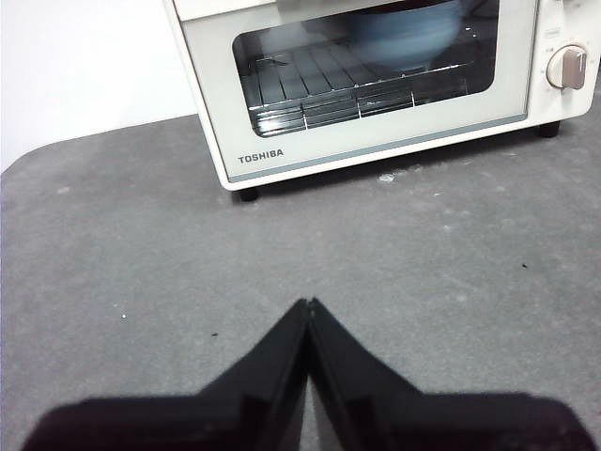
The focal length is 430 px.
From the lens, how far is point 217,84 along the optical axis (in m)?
0.352

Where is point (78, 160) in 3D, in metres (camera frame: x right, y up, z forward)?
(-0.332, 0.096, 0.621)

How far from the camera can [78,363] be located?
286 mm

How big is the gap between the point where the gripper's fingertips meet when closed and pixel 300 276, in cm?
19.1

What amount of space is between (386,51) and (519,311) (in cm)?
23.4

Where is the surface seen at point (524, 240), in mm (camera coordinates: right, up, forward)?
(161, -10, 318)

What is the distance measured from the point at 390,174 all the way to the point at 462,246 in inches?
5.32

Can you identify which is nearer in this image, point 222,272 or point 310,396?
point 310,396

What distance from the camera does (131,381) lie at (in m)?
0.266

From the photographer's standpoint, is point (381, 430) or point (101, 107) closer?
point (381, 430)

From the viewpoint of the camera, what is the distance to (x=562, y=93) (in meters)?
0.397

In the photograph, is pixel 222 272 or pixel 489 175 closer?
pixel 222 272

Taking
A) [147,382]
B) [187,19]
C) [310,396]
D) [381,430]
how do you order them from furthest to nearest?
[187,19] → [147,382] → [310,396] → [381,430]

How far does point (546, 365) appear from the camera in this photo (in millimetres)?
230

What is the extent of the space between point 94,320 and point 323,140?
241mm

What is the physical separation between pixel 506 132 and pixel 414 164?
115mm

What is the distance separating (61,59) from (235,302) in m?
0.567

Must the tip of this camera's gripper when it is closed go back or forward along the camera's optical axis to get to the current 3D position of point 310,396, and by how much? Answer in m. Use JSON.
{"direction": "forward", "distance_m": 0.100}

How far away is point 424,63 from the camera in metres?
0.374

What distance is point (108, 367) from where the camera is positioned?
0.279m

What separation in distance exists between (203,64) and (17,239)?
0.283m

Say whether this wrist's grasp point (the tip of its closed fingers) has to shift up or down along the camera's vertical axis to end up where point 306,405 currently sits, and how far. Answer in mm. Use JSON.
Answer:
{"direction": "down", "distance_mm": 70}

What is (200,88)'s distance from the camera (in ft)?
1.154

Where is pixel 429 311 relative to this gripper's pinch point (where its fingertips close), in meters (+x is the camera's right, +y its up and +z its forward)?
(0.079, -0.028, 0.142)

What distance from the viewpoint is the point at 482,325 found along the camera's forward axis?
259mm

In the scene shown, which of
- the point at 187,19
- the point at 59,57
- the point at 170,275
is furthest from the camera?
the point at 59,57

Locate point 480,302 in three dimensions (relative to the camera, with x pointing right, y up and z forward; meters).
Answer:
(0.111, -0.049, 0.274)
